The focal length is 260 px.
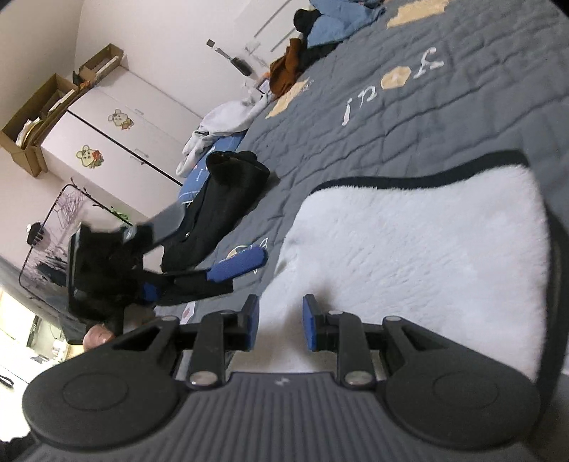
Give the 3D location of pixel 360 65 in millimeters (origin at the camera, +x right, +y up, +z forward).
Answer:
(164, 371, 458)

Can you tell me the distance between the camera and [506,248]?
0.084m

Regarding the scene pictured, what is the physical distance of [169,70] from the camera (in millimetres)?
1843

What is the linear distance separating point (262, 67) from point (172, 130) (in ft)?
3.240

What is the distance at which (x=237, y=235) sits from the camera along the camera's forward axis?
1.527ft

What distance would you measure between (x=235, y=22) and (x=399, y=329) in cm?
199.3

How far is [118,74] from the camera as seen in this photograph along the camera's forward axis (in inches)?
70.46

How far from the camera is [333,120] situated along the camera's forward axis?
41.3 centimetres

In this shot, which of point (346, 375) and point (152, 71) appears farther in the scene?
point (152, 71)

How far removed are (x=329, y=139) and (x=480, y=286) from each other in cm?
34.9

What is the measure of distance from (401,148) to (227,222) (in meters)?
0.348

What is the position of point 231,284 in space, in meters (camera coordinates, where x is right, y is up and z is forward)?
(-0.046, -0.039, 0.228)

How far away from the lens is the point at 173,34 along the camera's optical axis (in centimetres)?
149.2

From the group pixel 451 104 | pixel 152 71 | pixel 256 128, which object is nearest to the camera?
pixel 451 104

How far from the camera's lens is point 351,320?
0.090 m

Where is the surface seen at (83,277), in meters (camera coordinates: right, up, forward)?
(-0.165, -0.031, 0.172)

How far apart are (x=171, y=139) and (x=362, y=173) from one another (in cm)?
223.3

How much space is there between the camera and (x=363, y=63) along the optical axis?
17.66 inches

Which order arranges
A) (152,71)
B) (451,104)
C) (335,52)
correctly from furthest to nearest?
(152,71) → (335,52) → (451,104)

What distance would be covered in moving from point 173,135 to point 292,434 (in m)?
2.471

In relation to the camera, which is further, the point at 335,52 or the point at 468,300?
the point at 335,52

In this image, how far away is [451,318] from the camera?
0.098 meters

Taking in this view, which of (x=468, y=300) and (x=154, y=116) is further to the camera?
(x=154, y=116)
